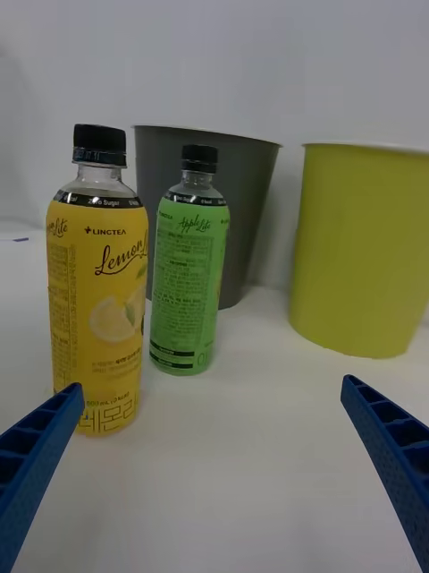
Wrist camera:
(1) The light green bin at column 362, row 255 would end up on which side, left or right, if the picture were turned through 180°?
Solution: left
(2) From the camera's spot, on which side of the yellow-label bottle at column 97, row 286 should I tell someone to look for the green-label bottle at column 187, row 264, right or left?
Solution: right
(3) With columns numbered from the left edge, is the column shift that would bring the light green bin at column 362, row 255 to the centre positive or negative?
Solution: negative
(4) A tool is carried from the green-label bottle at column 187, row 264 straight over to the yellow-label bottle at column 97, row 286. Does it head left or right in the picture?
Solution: left
